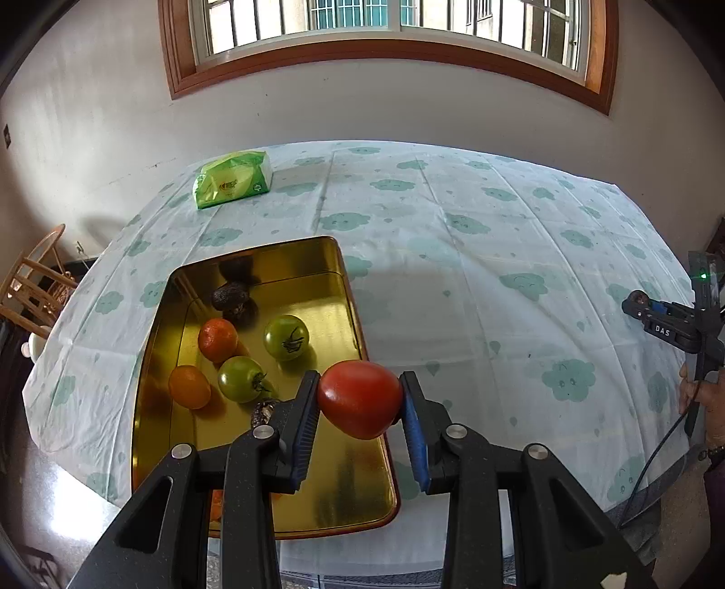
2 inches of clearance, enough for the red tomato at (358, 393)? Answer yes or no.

yes

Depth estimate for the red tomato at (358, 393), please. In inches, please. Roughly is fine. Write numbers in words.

four inches

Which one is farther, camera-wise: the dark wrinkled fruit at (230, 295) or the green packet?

the green packet

